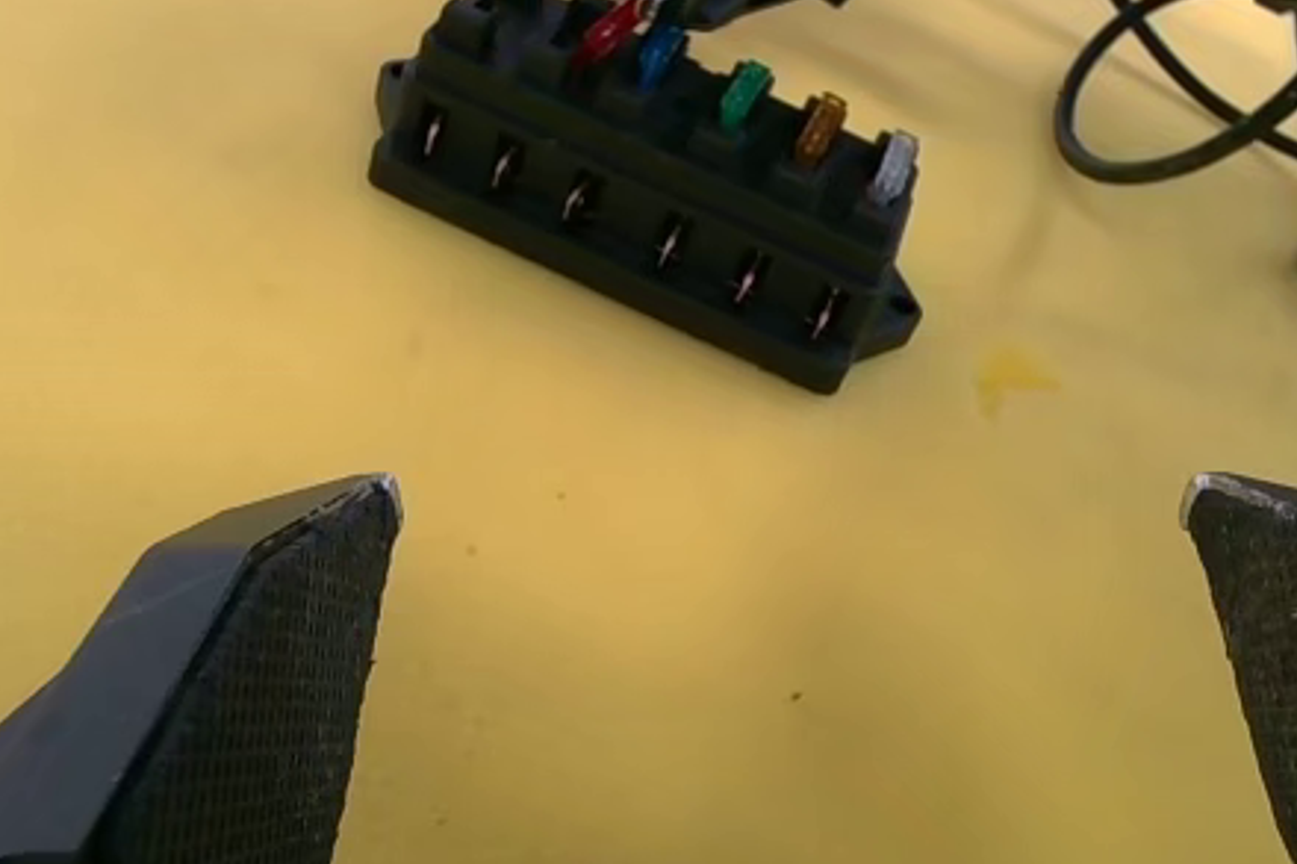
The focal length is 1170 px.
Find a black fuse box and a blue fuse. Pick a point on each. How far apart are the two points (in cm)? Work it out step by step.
Black fuse box: pixel (608, 181), depth ≈ 21.1 cm
Blue fuse: pixel (667, 42), depth ≈ 21.0 cm
Offset in the image plane ≈ 2.7 cm
Depth offset = 21.1 − 21.0 = 0.1 cm
Distance = √(offset in the image plane² + depth offset²) = √(2.7² + 0.1²) = 2.7 cm
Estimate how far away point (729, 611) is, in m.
0.18
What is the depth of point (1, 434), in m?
0.16
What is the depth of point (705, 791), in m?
0.16
